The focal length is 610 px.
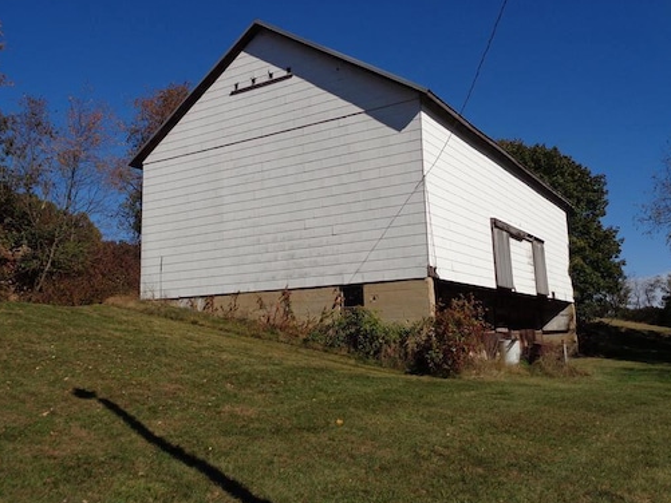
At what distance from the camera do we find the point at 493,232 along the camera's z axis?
21.2 metres

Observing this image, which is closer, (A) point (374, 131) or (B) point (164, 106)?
(A) point (374, 131)

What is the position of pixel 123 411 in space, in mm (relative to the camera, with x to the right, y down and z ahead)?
(-2777, 2097, 7956)

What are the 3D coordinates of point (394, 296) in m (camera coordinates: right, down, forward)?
(1.58, 1.20, 16.68)

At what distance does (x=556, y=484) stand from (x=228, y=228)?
14.9m

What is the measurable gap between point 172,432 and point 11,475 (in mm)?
2084

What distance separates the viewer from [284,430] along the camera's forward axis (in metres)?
7.90

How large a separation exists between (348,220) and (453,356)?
527cm

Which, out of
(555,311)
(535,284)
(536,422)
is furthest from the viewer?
(555,311)

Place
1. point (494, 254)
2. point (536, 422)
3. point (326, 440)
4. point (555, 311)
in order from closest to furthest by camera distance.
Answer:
point (326, 440) < point (536, 422) < point (494, 254) < point (555, 311)

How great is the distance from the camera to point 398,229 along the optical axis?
16851 mm

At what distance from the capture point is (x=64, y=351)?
10.5 m

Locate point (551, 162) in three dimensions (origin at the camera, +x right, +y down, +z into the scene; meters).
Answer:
(14.67, -6.10, 42.29)

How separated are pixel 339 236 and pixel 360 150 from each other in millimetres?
2571

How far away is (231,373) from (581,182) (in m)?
38.2

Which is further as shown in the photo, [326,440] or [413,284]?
[413,284]

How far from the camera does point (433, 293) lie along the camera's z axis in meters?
16.3

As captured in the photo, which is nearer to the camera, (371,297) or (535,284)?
(371,297)

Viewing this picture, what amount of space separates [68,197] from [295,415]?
73.0 feet

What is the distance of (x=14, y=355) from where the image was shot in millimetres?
9619

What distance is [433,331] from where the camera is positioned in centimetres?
1518

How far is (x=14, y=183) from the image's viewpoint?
25.5 meters

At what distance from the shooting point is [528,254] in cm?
2508
